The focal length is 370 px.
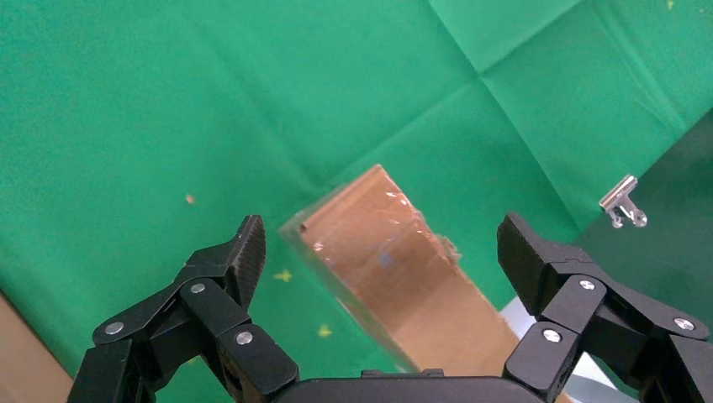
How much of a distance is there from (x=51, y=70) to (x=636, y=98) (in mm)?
727

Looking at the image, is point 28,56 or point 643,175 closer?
point 28,56

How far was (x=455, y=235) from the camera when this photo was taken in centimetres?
45.7

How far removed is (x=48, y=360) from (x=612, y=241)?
70.5 centimetres

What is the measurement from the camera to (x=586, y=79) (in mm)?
516

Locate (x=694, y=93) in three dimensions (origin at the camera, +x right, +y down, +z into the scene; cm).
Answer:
(52.9, -17.7, 56.9)

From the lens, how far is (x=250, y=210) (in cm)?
38.3

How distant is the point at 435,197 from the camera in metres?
0.45

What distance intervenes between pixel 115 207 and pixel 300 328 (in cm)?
22.1

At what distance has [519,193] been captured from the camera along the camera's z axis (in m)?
0.49

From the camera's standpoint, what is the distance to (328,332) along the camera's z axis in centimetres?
41.1

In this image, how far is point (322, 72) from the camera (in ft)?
1.33

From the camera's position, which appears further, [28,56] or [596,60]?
[596,60]

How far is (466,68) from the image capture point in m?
0.46

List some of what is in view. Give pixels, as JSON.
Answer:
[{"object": "box", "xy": [420, 306]}]

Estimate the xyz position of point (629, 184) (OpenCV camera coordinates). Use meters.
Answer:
(0.398, -0.032, 0.530)

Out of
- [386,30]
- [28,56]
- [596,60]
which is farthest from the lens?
[596,60]

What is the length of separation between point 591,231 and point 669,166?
198mm
